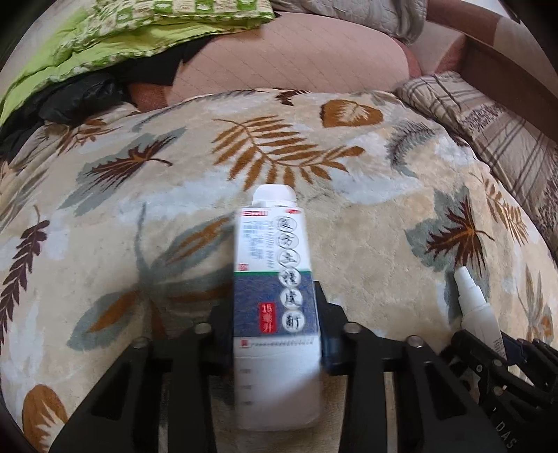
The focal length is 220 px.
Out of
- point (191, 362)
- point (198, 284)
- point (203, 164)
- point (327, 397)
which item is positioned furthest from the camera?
point (203, 164)

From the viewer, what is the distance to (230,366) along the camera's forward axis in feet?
0.221

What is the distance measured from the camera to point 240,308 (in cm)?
8.2

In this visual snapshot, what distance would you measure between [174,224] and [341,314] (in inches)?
4.75

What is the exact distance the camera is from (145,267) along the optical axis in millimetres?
118

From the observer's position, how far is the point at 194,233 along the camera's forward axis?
0.451 ft

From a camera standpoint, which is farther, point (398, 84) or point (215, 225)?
point (398, 84)

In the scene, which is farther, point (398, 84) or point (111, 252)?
point (398, 84)

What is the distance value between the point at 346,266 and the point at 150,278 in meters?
0.125

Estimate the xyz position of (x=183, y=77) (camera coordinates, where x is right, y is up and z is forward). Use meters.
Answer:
(-0.184, 0.303, 0.309)

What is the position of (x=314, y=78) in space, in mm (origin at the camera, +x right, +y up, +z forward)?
(78, 332, 374)

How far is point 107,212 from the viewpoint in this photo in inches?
5.54

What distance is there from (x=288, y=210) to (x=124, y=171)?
0.187m

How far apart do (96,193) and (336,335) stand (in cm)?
23.6

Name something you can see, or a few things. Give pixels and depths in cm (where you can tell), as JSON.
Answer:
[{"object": "green quilt", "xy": [105, 42]}, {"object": "pink cushion", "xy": [296, 59], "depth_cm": 33.8}, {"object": "black bag", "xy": [70, 105]}, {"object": "plush leaf-pattern blanket", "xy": [174, 244], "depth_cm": 13.0}]

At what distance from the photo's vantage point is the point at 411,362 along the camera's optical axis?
5.4cm

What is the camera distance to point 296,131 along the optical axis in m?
0.232

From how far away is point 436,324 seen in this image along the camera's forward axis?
10.8cm
